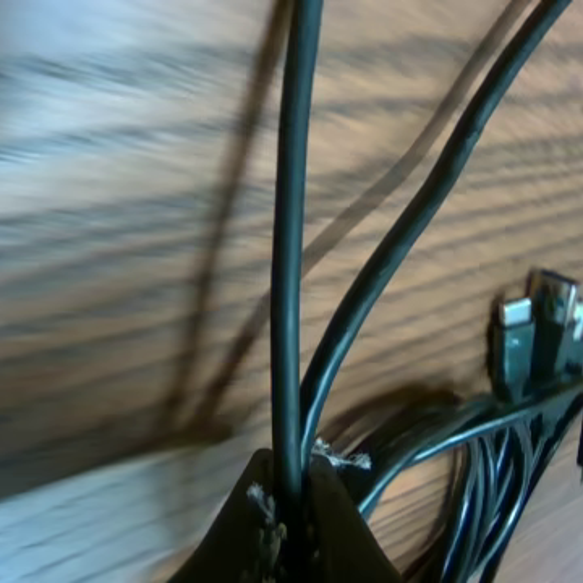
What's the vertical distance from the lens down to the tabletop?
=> about 7.0 centimetres
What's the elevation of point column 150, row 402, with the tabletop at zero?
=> about 0.0 centimetres
